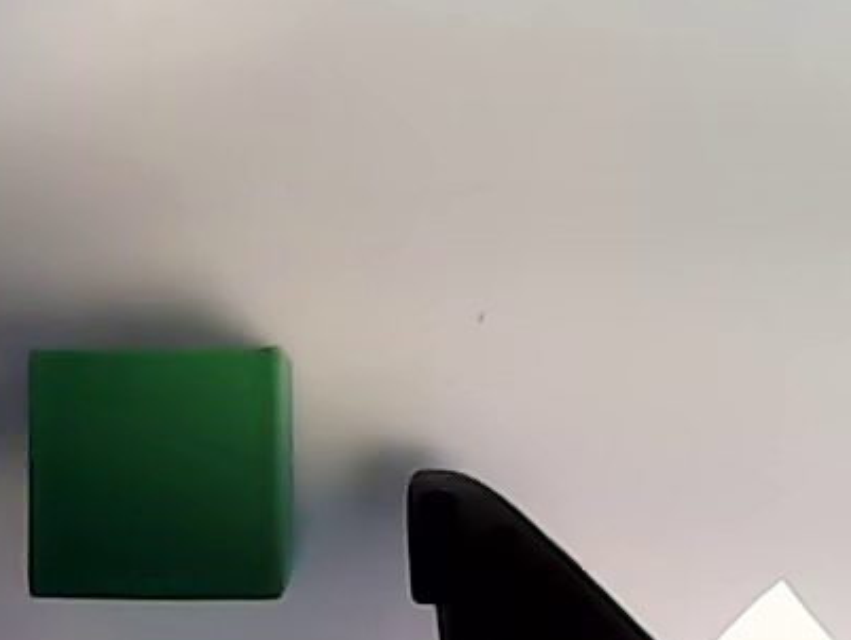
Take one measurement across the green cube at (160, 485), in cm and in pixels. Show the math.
Physical size ≈ 2.0 cm
Opposite edges: (160, 348), (160, 600)
Size in pixels = 600 - 348 = 252 px
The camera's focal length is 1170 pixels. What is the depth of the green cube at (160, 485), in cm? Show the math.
Depth = focal length · physical size / size in pixels = 1170 · 2.0 / 252 = 9.3 cm
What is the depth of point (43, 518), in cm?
8.9
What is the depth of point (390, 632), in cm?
10.5
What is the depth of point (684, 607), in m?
0.105
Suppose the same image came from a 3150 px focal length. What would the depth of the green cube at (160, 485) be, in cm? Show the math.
Depth = focal length · physical size / size in pixels = 3150 · 2.0 / 252 = 25.0 cm
